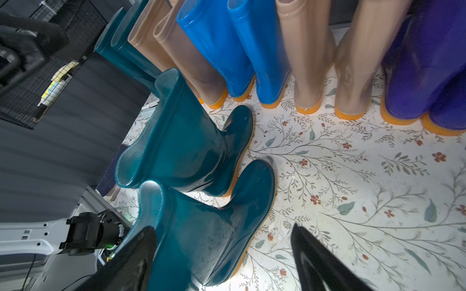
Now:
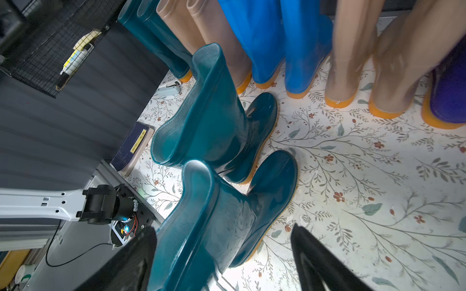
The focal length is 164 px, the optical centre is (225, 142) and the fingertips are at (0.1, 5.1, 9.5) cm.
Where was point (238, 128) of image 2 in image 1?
[214, 142]
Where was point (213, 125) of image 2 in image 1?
[179, 143]
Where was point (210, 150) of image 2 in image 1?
[180, 168]
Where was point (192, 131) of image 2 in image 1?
[155, 151]
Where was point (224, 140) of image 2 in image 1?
[196, 156]
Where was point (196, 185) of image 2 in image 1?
[156, 204]
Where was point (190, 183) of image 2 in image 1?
[149, 203]
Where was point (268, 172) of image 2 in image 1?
[246, 182]
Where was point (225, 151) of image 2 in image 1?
[200, 166]
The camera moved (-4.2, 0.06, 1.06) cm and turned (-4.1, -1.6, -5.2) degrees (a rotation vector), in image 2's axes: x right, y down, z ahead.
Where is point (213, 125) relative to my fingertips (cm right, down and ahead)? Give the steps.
Match in image 1: (179, 143)
Lens distortion: small
Corrected for the turn = (179, 143) rotated by (4.1, 1.6, 5.2) degrees = (184, 127)
Parallax in x = 184 - 213 = -29 px
Pixels from centre = 184 - 225 = -41 px
Depth = (focal length * move right - pixels from centre * move ahead) / parallax = (164 * (-4.2) - (-41) * 1.06) / (-29) = (-688.8 - (-43.46)) / (-29) = -645.34 / (-29) = 22.3 cm
Right of the camera = (x - centre x) * depth / focal length = (213 - 225) * 22.3 / 164 = -1.6 cm
Down from the camera = (y - centre y) * depth / focal length = (125 - 142) * 22.3 / 164 = -2.3 cm
Offset = (right, down, depth) - fingertips = (-1.6, -2.3, 22.3) - (0.1, 5.1, 9.5) = (-1.7, -7.4, 12.8) cm
Between the fingers? no
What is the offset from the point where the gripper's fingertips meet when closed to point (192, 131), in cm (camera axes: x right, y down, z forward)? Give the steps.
Match in image 1: (155, 151)
Lens distortion: small
Corrected for the turn = (155, 151) rotated by (4.1, 1.6, 5.2) degrees = (160, 133)
Parallax in x = 160 - 192 = -32 px
Pixels from centre = 160 - 225 = -65 px
Depth = (focal length * move right - pixels from centre * move ahead) / parallax = (164 * (-4.2) - (-65) * 1.06) / (-32) = (-688.8 - (-68.9)) / (-32) = -619.9 / (-32) = 19.4 cm
Right of the camera = (x - centre x) * depth / focal length = (192 - 225) * 19.4 / 164 = -3.9 cm
Down from the camera = (y - centre y) * depth / focal length = (131 - 142) * 19.4 / 164 = -1.3 cm
Offset = (right, down, depth) - fingertips = (-3.9, -1.3, 19.4) - (0.1, 5.1, 9.5) = (-4.0, -6.4, 9.9) cm
Between the fingers? no
